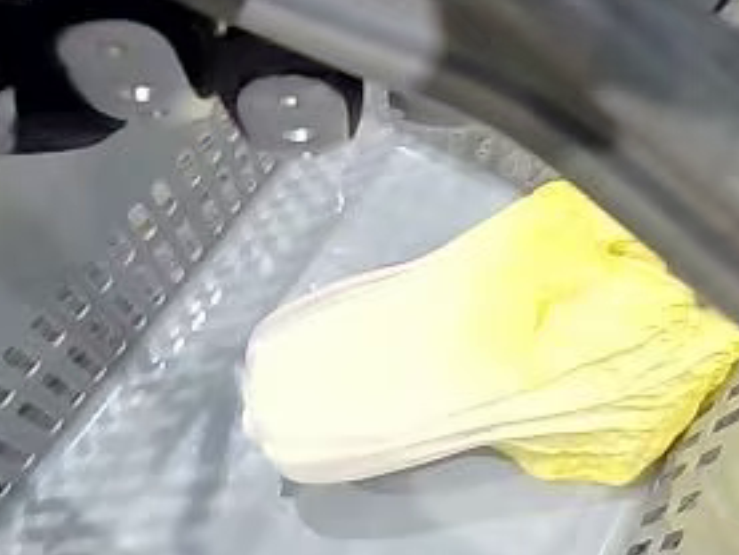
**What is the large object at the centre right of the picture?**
a napa cabbage

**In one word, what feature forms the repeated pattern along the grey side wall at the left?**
holes

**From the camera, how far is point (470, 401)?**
30.0 centimetres

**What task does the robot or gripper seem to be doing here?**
picking or placing a vegetable

